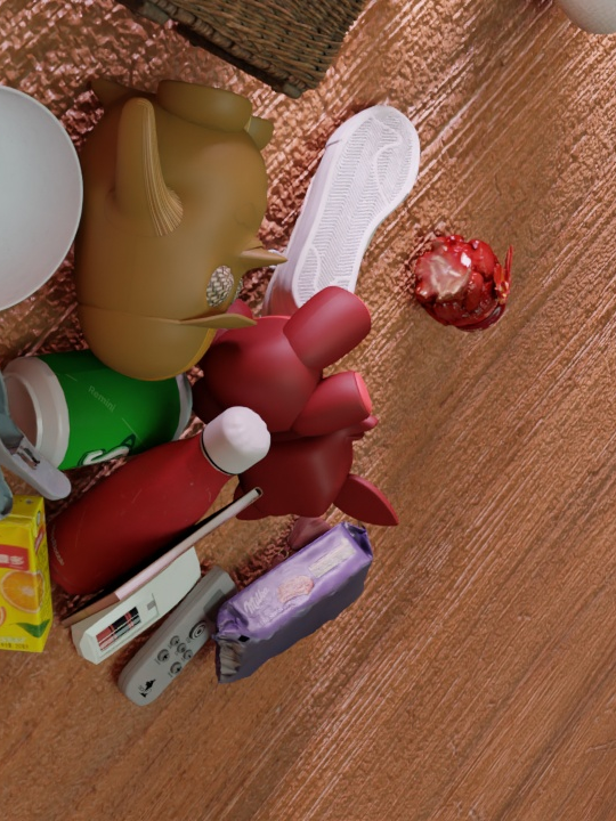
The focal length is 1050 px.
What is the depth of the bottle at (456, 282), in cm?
108.3
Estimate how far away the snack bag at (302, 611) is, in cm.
109.0
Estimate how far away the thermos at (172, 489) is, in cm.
81.1
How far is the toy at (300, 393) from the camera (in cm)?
84.0
